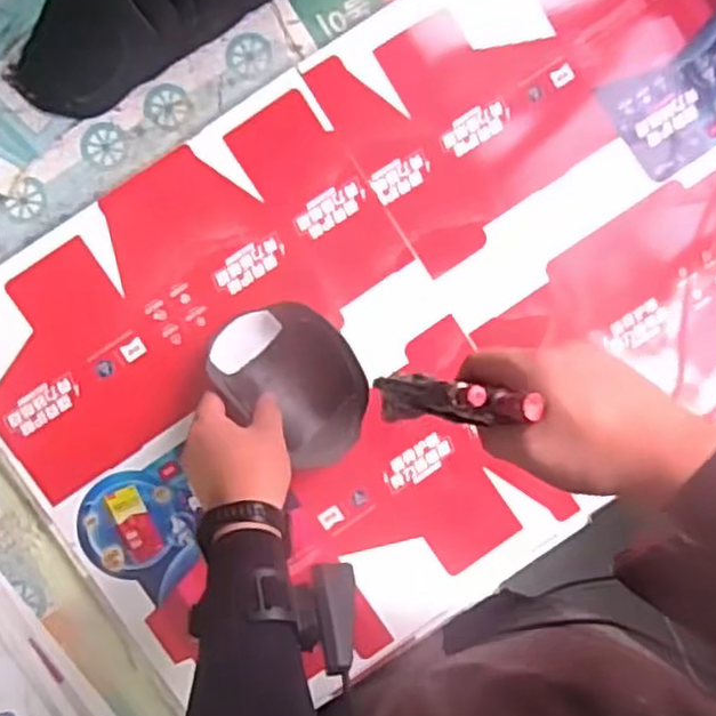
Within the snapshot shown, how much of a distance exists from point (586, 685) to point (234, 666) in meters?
0.221

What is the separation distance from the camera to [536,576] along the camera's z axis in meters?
0.973

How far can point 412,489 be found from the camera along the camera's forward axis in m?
0.706

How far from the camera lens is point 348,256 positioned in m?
0.727

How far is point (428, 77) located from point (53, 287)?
377 mm

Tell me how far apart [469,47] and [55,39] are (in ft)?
1.162

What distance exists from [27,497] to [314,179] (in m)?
0.373

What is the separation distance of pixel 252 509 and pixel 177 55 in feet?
1.366

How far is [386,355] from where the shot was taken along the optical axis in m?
0.713

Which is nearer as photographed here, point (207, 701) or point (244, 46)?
point (207, 701)

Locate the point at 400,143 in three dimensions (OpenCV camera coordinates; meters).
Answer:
(0.033, -0.184, 0.744)

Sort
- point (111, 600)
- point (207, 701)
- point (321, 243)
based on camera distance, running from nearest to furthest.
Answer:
point (207, 701), point (111, 600), point (321, 243)

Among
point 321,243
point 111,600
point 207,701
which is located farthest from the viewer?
point 321,243

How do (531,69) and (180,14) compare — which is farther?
(531,69)

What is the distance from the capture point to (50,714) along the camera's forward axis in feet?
2.113

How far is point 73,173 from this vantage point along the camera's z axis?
2.335 ft

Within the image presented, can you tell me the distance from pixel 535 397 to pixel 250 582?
20.6 centimetres

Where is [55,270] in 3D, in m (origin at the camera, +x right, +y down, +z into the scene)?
(-0.263, -0.072, 0.686)

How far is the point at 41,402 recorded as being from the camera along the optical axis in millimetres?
671

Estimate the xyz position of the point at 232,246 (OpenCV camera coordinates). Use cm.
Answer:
(-11.4, -9.4, 71.4)

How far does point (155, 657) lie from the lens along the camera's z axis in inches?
25.88

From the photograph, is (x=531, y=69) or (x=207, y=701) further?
(x=531, y=69)

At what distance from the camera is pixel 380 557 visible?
0.696 metres
